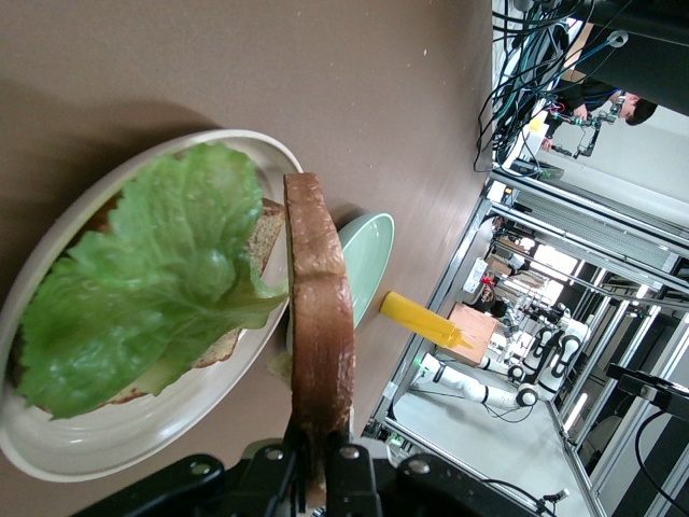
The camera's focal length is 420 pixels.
In camera coordinates, the lettuce at column 163, row 280 has a depth of 18 centimeters.
From the lens, the spot at pixel column 643, row 61 is about 85 centimeters away.
The camera sees the spot at pixel column 329, row 334 at a depth of 12 centimeters.
The real-world distance between the lettuce at column 163, row 280 and the spot at pixel column 305, row 35 is approximately 16 centimeters.
Going straight from the spot at pixel column 623, row 69 to the spot at pixel column 435, row 127 covers 63 centimeters.
